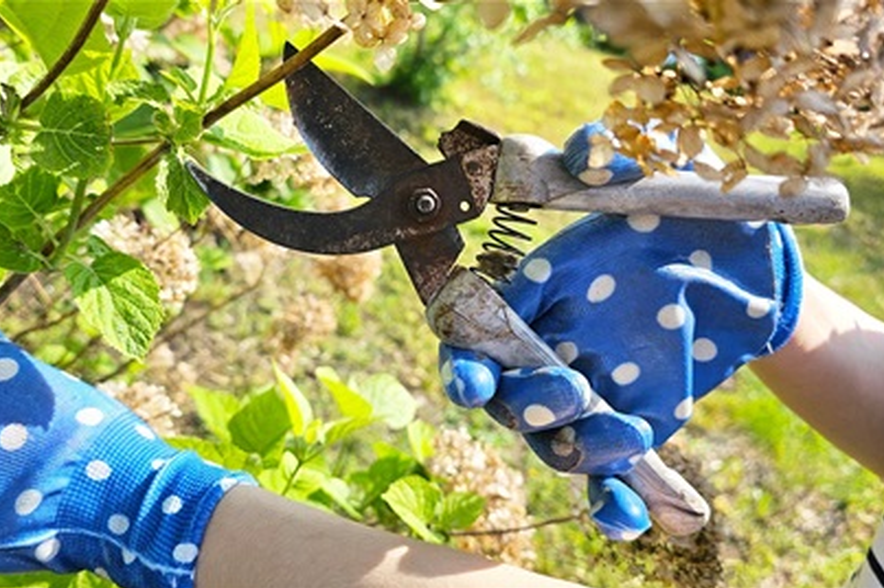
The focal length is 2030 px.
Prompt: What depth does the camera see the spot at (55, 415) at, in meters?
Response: 0.681

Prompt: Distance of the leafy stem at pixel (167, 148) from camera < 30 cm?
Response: No

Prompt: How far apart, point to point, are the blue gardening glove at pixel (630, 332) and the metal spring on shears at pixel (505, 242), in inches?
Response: 2.0

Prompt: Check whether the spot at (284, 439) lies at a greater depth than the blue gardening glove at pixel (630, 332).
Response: Yes

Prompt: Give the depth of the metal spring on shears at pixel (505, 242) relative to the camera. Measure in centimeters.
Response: 66.3

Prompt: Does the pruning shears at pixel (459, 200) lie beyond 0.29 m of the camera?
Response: Yes

